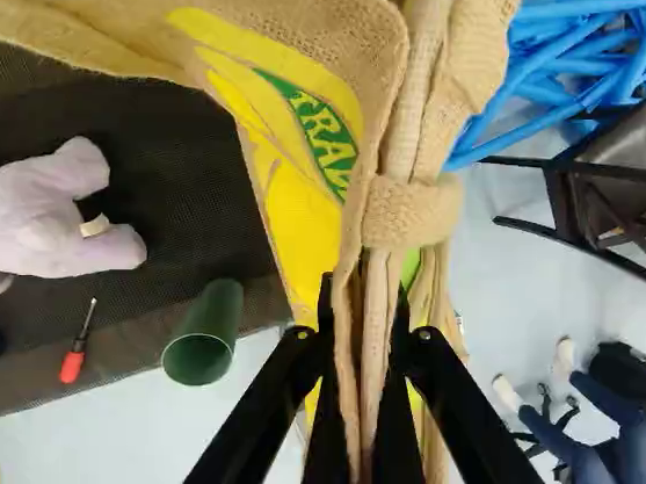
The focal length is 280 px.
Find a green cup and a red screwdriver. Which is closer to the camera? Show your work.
Green cup: at (197, 355), depth ~ 41.9 cm
Red screwdriver: at (74, 359), depth ~ 47.4 cm
Comparison: 41.9 < 47.4
Closer to the camera: green cup
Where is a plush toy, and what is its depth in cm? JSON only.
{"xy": [45, 194], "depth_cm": 33.2}
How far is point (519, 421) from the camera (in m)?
1.790
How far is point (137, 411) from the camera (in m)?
1.217
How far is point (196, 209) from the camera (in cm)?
47.9
